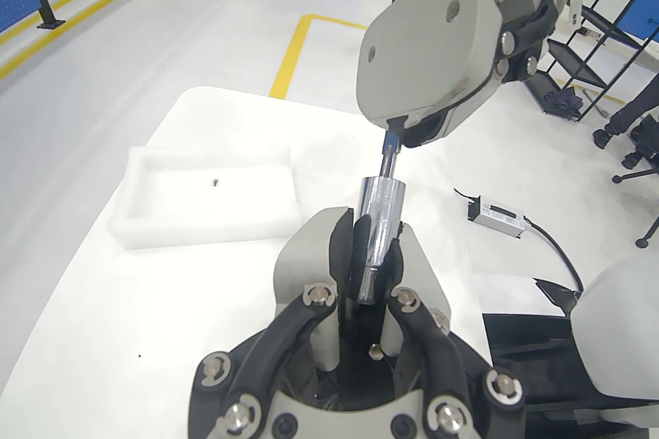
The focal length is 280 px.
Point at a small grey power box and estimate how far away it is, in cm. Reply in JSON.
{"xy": [497, 215], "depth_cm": 138.8}
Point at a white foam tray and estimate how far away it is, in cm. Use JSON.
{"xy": [205, 199], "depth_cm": 43.5}
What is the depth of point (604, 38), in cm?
192.9
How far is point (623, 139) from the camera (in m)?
2.348
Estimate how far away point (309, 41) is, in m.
2.211
